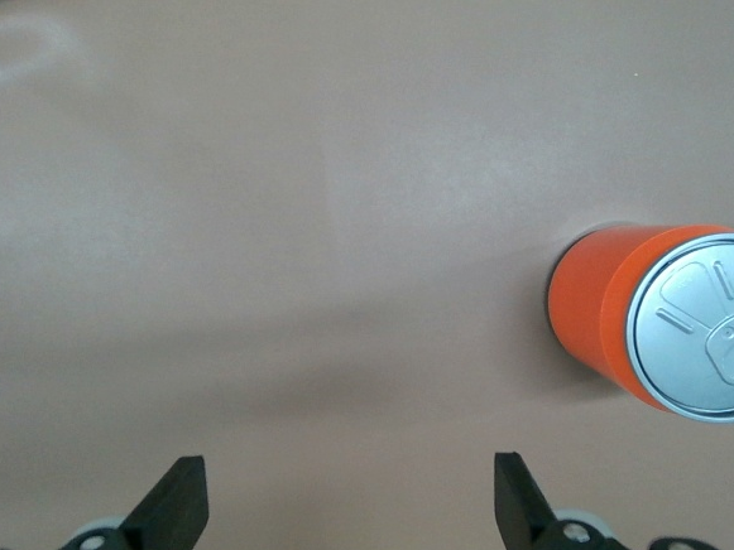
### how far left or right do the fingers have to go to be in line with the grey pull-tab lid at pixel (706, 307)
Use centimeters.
Right: 29.5 cm.

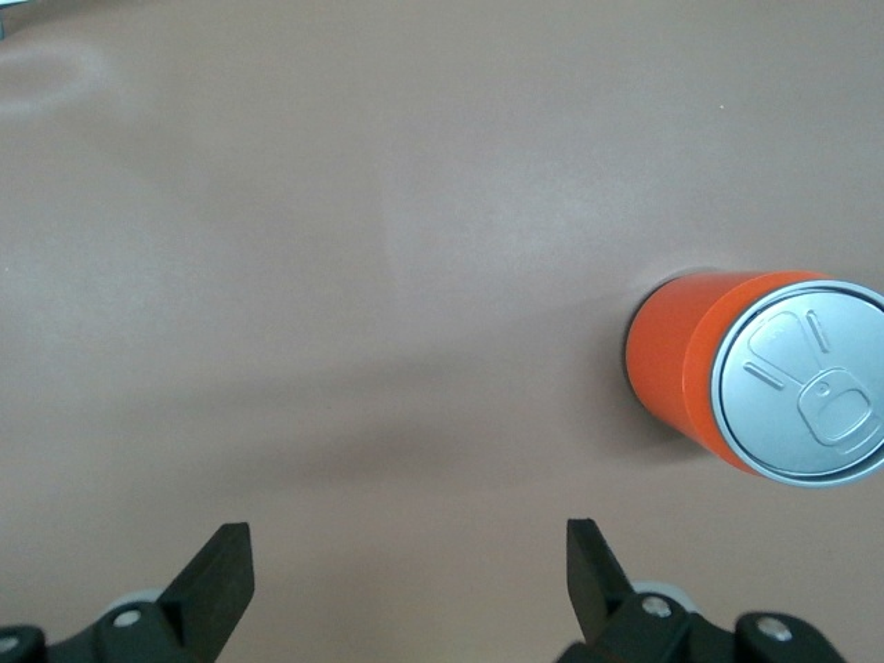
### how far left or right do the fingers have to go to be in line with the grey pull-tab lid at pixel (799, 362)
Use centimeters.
Right: 29.6 cm.

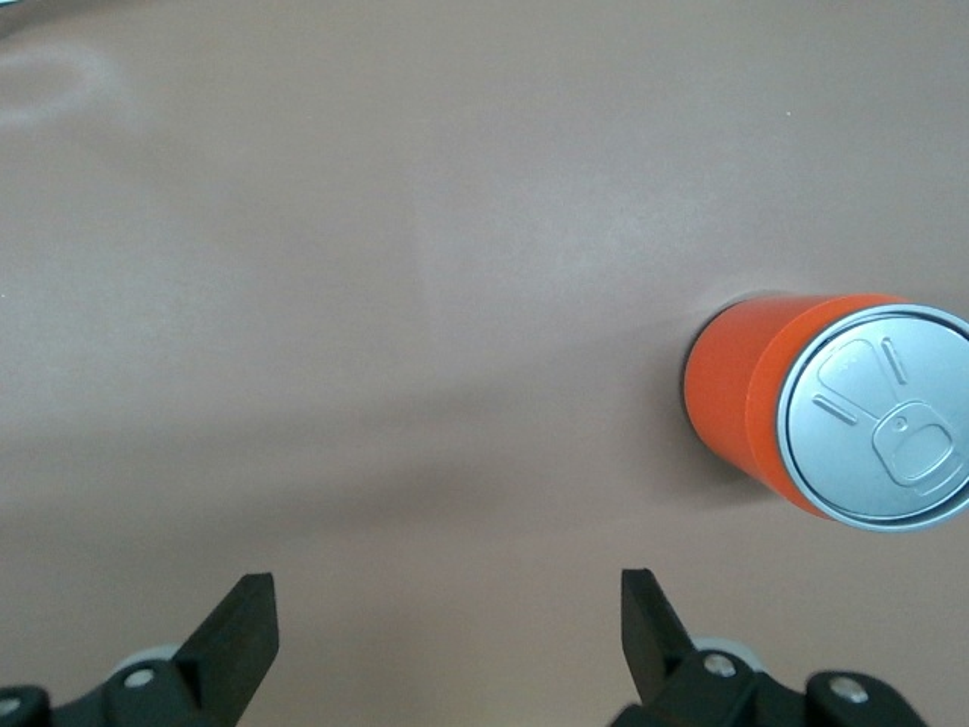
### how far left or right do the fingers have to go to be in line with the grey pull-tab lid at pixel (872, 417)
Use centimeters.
Right: 29.4 cm.

